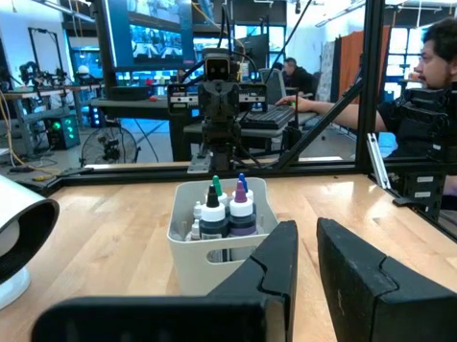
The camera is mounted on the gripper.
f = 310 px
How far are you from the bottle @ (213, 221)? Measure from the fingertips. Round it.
0.28 metres away.
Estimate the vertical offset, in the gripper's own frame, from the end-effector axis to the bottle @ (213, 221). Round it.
It's 0.13 metres down.
